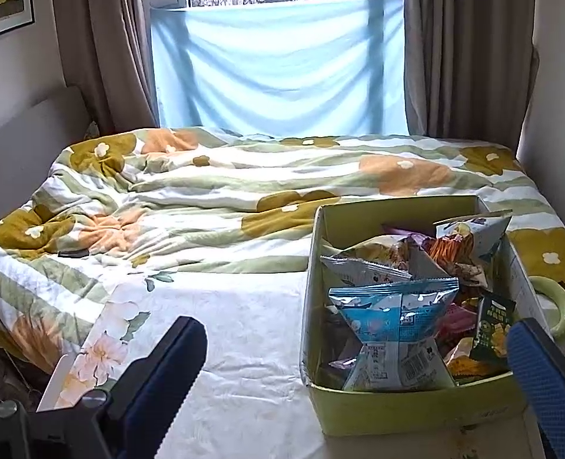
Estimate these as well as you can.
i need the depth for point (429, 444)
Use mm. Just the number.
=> 323
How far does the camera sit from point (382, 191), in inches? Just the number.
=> 40.9
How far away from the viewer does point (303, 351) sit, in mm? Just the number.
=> 321
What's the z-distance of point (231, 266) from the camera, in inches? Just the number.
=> 34.3
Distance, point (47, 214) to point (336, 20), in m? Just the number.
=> 1.360
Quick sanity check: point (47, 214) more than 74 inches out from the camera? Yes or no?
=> no
